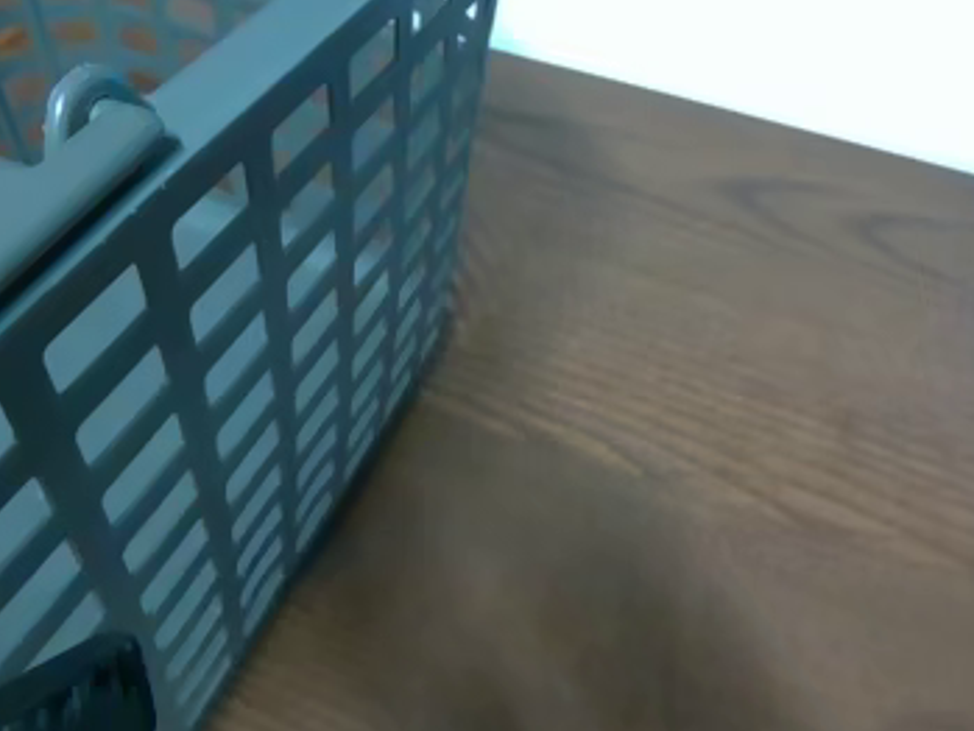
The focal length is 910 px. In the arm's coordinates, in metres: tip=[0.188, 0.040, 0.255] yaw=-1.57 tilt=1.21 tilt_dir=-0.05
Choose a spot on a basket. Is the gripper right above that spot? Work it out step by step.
Basket: pixel (20, 447)
Spot straight below the gripper: below the picture
Offset right in the picture ≈ -0.087 m
Offset up in the picture ≈ 0.052 m
Picture right, in the arm's axes = (cos(yaw), sin(yaw)) = (cos(-1.57), sin(-1.57)) = (0.001, -1.000)
Picture up, in the arm's axes = (-sin(yaw), cos(yaw)) = (1.000, 0.001)
Move = offset right · picture right + offset up · picture up = -0.087 · (0.001, -1.000) + 0.052 · (1.000, 0.001) = (0.052, 0.087) m
Target = tip + move = (0.188, 0.040) + (0.052, 0.087) = (0.240, 0.127) m
Length of the move = √(0.052² + 0.087²) = 0.101 m
Lined up (within 0.02 m)? 0.101 ≥ 0.02, so no
